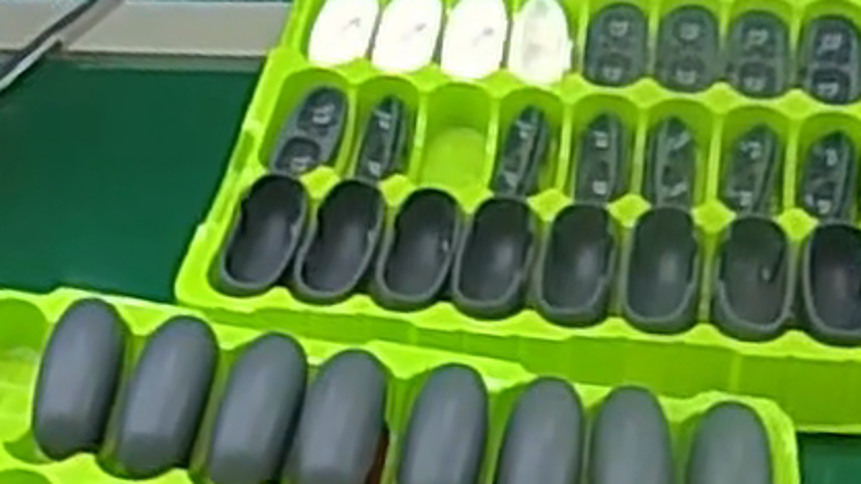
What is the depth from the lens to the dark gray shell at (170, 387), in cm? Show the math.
Edges: (190, 317), (139, 477)
Physical size parallel to the image plane ≈ 5.5 cm
Apparent size = √((190 - 139)² + (477 - 317)²) = 168 px
Focal length ≈ 1450 px
Depth = focal length × physical size / apparent size = 1450 × 5.5 / 168 = 47.5 cm
